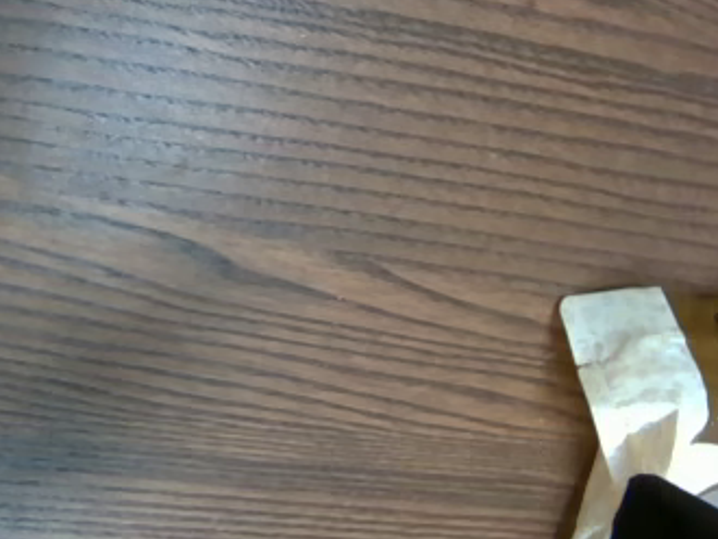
[INFO] sideways offset of the snack bag at (692, 364) from fingertips (centimetres): 15.9 right
[INFO] the snack bag at (692, 364) offset from fingertips along pointing direction (centimetres): 14.5
